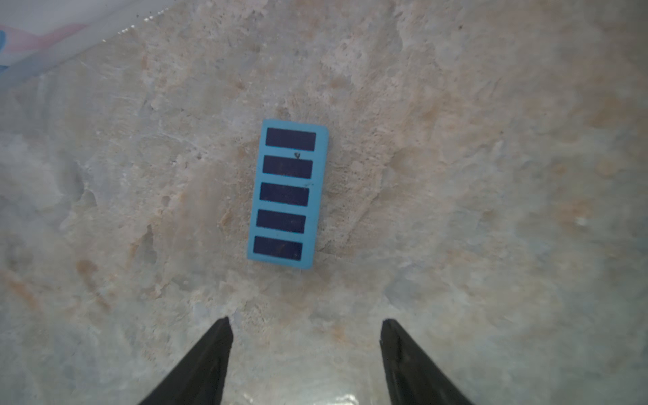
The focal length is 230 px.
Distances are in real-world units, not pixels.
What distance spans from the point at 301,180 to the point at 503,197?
3.68 inches

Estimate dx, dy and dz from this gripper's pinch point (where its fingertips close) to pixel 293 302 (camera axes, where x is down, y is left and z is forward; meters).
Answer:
(-0.003, 0.009, 0.020)

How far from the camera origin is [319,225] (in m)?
0.113

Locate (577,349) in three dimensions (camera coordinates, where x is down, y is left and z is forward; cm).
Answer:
(6.2, -12.2, 10.3)

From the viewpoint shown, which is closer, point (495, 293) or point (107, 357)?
point (495, 293)

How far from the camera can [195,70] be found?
0.388 ft

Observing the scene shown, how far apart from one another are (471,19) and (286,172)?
10.8 cm

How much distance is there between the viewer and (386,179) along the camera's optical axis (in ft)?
0.359

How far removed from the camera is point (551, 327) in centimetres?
10.4

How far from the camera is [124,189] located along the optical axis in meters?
0.123

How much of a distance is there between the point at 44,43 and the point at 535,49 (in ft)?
0.888

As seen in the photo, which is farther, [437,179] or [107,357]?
[107,357]

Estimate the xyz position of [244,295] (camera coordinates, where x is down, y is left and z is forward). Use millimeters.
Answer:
(45, 34, 118)

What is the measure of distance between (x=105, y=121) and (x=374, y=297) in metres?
0.167

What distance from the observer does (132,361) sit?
126 mm

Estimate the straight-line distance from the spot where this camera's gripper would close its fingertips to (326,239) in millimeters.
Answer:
39

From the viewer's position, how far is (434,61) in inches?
4.18

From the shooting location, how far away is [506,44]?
10.3 cm

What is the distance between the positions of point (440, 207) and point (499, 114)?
0.155ft

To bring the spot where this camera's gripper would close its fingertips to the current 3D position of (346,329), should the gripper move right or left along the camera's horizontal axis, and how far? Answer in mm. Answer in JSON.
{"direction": "right", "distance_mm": 18}

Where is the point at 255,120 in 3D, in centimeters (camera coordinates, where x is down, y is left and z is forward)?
(-3.9, 2.7, 11.6)

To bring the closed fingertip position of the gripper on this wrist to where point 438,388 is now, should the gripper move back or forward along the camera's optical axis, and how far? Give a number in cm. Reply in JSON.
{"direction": "back", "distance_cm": 3.6}

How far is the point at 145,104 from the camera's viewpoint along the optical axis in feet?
0.398

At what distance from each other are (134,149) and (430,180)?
0.153 metres
